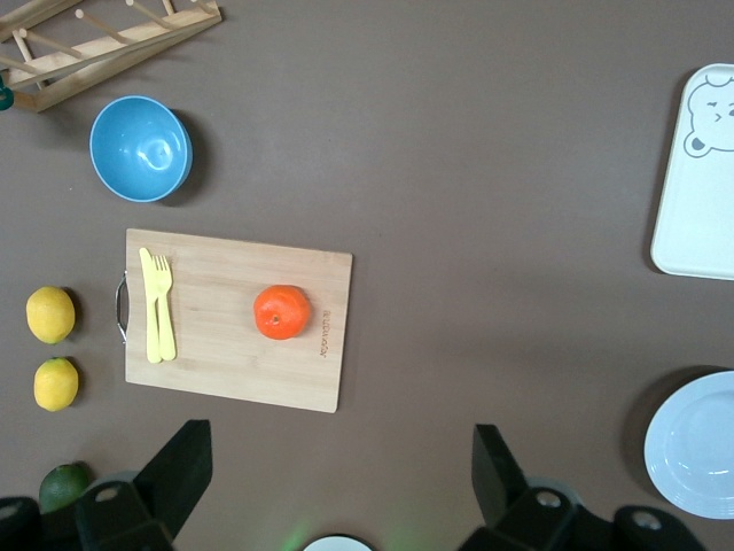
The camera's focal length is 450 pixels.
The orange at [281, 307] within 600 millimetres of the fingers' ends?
Yes.
